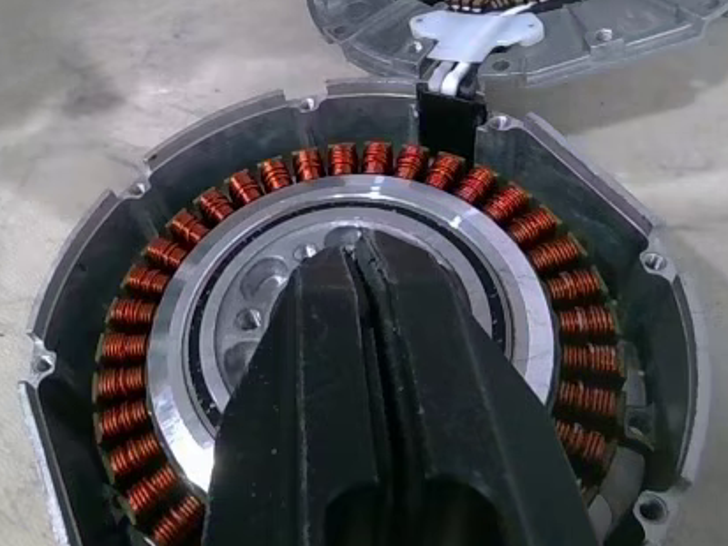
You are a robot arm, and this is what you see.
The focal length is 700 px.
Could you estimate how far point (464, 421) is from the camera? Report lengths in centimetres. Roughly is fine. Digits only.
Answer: 6
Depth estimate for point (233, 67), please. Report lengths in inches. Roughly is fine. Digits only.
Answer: 7
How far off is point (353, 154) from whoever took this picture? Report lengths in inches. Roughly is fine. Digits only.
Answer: 5
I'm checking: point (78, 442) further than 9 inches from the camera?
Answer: No
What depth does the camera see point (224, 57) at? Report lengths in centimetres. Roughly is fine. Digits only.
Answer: 18
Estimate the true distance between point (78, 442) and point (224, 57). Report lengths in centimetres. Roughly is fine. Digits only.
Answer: 11
